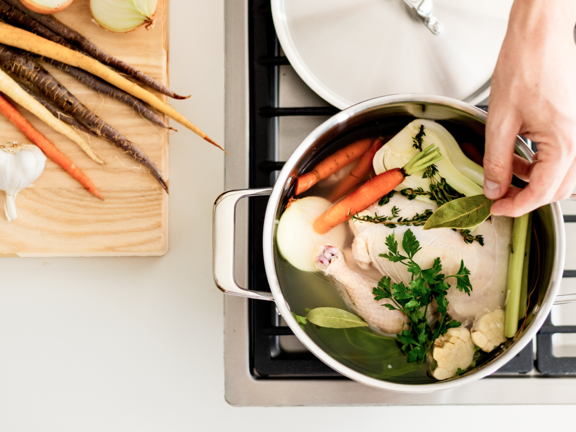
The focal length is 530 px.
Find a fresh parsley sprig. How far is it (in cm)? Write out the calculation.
Location: (419, 297)
Edge pixels: (409, 230), (424, 359)
Apparent size = √((424 − 409)² + (359 − 230)²) = 130 px
Actual size ≈ 11.8 cm
Distance from the camera = focal length × actual size / apparent size = 530 × 11.8 / 130 = 48.1 cm
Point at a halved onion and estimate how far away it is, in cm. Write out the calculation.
Location: (304, 232)
Edge pixels: (297, 267), (313, 195)
Apparent size = √((313 − 297)² + (267 − 195)²) = 74 px
Actual size ≈ 7.0 cm
Distance from the camera = focal length × actual size / apparent size = 530 × 7.0 / 74 = 50.1 cm
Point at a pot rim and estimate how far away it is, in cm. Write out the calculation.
Location: (306, 336)
Edge pixels: (288, 159), (519, 351)
Apparent size = √((519 − 288)² + (351 − 159)²) = 300 px
Actual size ≈ 24.4 cm
Distance from the camera = focal length × actual size / apparent size = 530 × 24.4 / 300 = 43.1 cm
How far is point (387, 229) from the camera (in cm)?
49.8
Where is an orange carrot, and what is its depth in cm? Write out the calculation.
Location: (374, 190)
Edge pixels: (313, 228), (438, 148)
Apparent size = √((438 − 313)² + (228 − 148)²) = 148 px
Actual size ≈ 14.0 cm
Distance from the camera = focal length × actual size / apparent size = 530 × 14.0 / 148 = 50.1 cm
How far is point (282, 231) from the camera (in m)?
0.496
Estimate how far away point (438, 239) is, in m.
0.490
